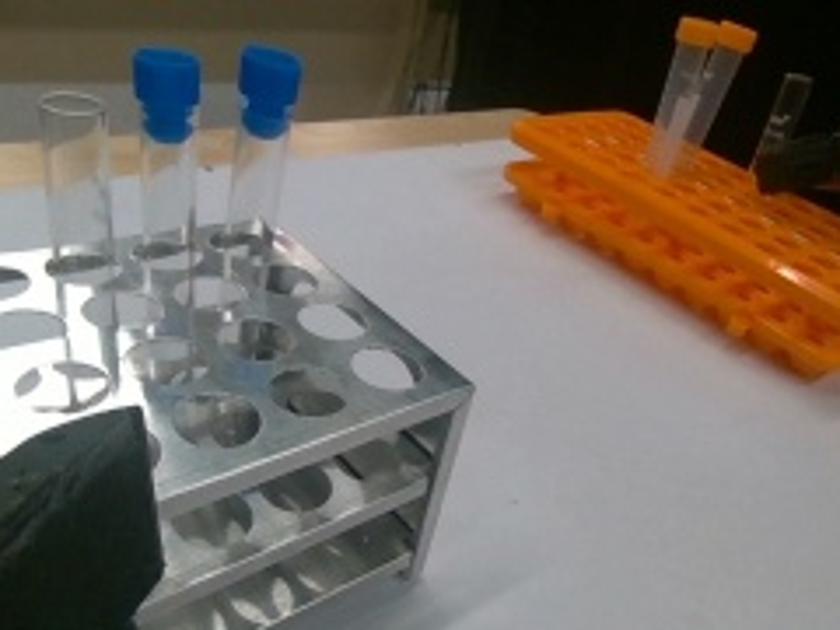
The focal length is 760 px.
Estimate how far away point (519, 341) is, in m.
0.36
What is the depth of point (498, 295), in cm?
39.3
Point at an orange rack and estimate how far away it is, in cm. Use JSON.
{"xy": [810, 288], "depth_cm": 36.9}
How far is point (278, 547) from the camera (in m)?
0.18
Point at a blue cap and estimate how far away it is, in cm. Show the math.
Pixel: (166, 68)
Edges: (166, 50), (166, 141)
Apparent span = 141 − 50 = 91 px
Real span ≈ 2.1 cm
Distance = focal length × real span / apparent span = 760 × 2.1 / 91 = 17.5 cm
